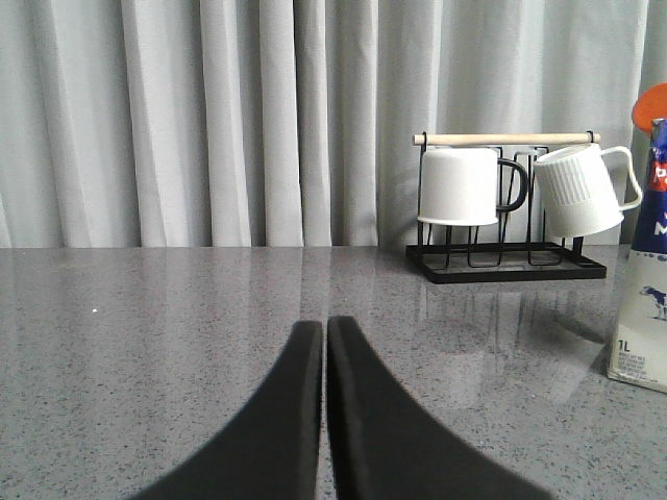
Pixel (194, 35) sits 729 mm from the camera.
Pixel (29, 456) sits 316 mm from the camera.
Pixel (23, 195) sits 766 mm from the camera.
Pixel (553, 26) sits 730 mm from the camera.
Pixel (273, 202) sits 773 mm from the camera.
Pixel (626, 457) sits 320 mm from the camera.
